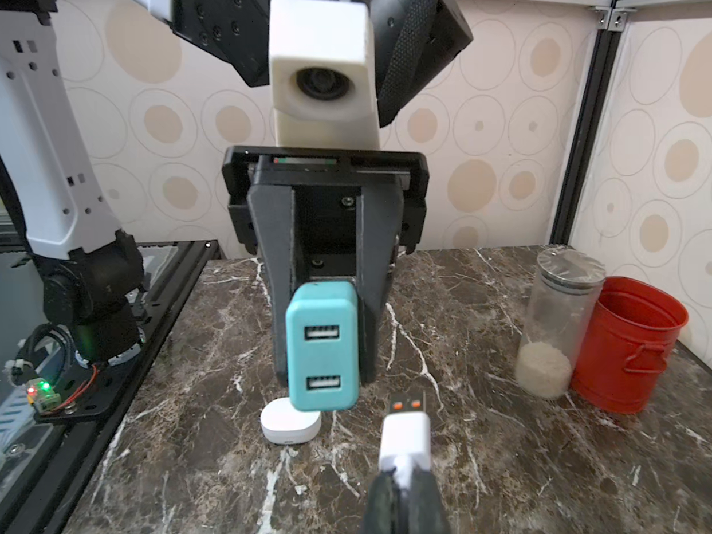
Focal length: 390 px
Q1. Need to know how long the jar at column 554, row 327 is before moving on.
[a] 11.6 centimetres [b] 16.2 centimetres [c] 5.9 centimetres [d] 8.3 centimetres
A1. b

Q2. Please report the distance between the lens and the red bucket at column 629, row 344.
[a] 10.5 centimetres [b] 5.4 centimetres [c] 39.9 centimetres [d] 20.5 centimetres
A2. c

